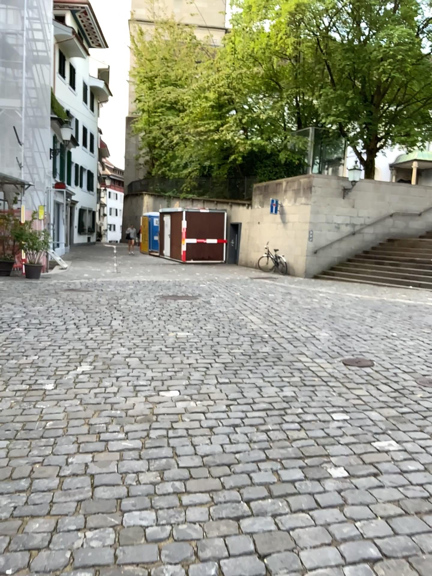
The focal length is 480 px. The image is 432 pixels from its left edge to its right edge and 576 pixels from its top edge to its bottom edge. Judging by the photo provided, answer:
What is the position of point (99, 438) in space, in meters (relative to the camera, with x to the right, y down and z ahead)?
(-0.73, 0.94, 2.98)

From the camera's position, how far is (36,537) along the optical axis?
2.05 metres

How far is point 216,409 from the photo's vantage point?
3.51 m

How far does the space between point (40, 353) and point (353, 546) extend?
12.1 feet

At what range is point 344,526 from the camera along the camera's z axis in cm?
215

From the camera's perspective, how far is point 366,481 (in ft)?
8.28

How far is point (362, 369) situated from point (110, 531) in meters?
3.12

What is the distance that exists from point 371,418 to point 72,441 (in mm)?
2010

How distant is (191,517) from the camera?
2.20 meters

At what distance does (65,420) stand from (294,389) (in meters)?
1.82

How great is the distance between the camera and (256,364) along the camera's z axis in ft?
15.4

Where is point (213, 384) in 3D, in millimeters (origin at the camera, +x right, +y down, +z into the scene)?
(-27, 830, 4066)

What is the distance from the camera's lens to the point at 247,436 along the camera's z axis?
3061 mm

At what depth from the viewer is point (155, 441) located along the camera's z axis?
117 inches

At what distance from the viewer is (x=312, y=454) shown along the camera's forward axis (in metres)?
2.81

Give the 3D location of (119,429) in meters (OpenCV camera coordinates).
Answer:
(-0.63, 0.93, 3.12)
